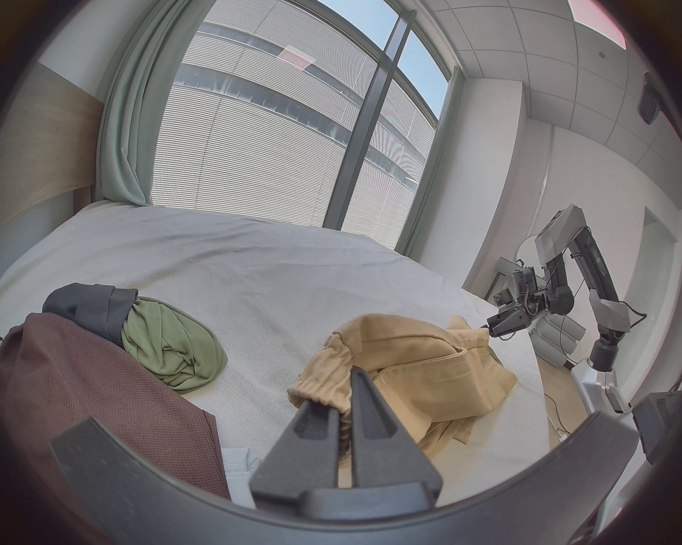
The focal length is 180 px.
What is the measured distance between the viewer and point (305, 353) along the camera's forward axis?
0.253 m

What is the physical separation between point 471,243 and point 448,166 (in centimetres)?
93.9

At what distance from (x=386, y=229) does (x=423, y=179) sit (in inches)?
28.58

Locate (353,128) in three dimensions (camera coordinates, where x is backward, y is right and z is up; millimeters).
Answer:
(-1292, 112, 1206)

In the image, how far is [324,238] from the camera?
40.45 inches

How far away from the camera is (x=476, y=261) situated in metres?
1.747

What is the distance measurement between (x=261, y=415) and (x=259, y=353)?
0.088 m

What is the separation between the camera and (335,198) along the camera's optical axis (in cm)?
147.1

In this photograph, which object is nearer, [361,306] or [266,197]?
[361,306]

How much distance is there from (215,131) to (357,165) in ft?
3.345

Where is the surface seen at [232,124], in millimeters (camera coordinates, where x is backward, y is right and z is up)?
(-773, -610, 846)

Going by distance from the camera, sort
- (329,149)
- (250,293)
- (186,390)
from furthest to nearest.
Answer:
(329,149) → (250,293) → (186,390)

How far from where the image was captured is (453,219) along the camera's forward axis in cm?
180.4

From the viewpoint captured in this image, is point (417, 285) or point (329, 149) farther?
point (329, 149)

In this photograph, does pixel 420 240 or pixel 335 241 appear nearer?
pixel 335 241

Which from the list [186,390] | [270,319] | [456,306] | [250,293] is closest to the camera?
[186,390]

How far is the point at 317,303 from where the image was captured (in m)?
0.387

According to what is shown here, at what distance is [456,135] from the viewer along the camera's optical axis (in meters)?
1.645

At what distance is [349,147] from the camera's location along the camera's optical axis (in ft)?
4.389

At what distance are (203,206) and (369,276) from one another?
3.325 ft

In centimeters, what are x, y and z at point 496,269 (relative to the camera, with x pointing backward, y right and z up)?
(-181.6, 189.5, 4.2)

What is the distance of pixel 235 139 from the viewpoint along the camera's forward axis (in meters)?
0.830

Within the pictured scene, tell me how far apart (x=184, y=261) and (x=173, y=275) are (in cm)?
6.9
